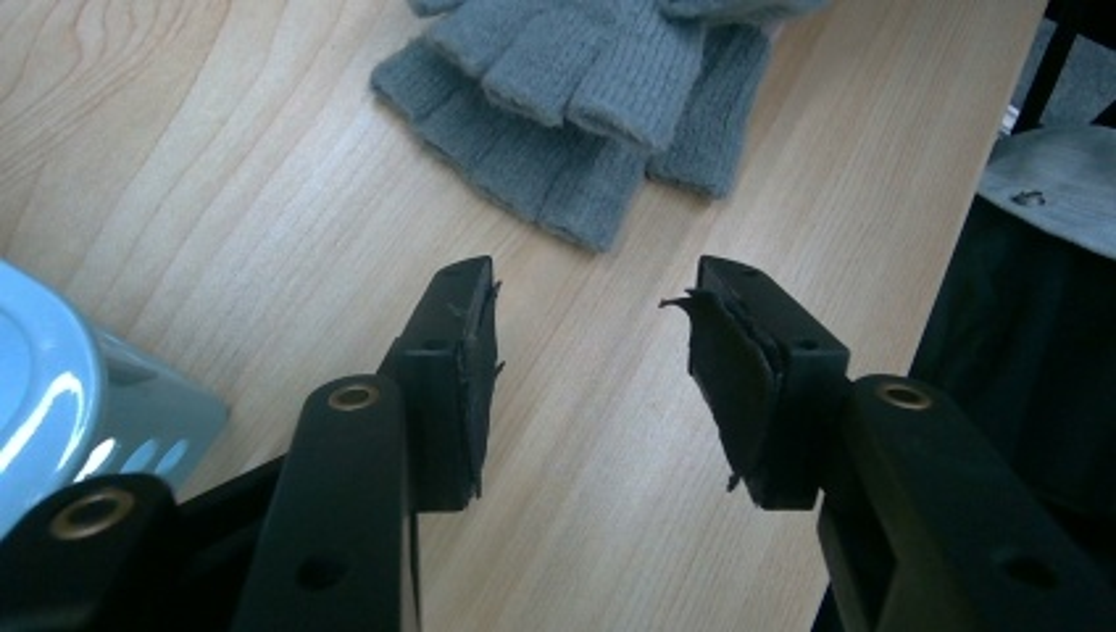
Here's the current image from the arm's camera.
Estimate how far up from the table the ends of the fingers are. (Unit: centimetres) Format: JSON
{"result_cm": 6.9}
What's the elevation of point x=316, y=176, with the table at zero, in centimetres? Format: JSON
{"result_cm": 0.0}
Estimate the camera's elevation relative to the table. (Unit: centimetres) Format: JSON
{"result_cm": 16.9}
